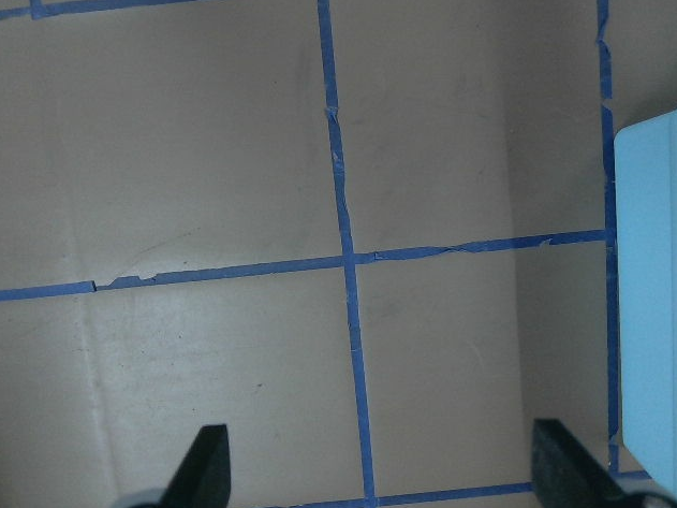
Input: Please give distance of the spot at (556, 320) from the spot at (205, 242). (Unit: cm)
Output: 32.7 cm
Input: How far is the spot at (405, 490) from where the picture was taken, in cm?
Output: 48.2 cm
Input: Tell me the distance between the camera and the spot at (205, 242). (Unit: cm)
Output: 44.7 cm
